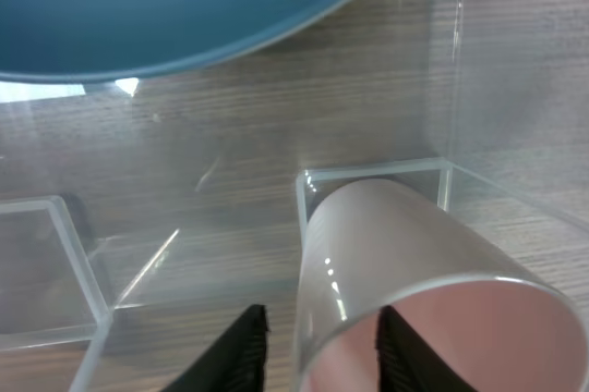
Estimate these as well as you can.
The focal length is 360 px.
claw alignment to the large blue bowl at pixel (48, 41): left by 6.0 cm, up by 6.9 cm
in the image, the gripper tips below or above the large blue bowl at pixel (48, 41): below
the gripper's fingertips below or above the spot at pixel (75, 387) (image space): above
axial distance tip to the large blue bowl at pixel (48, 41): 1.4 cm
